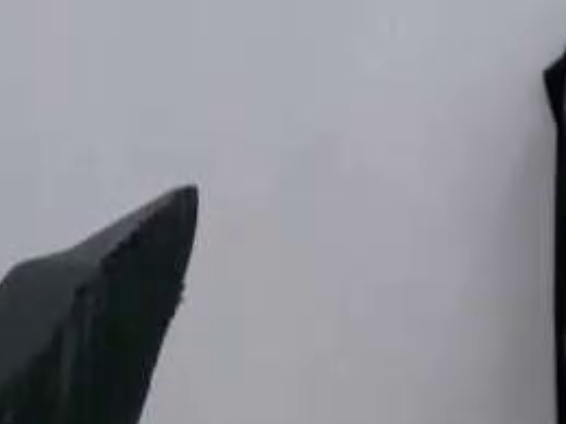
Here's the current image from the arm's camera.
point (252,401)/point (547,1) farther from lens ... point (252,401)
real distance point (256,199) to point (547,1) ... 25 cm
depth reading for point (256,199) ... 56 cm
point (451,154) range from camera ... 54 cm
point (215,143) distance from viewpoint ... 56 cm
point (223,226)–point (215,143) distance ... 5 cm
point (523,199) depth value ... 54 cm
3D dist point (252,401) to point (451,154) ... 22 cm
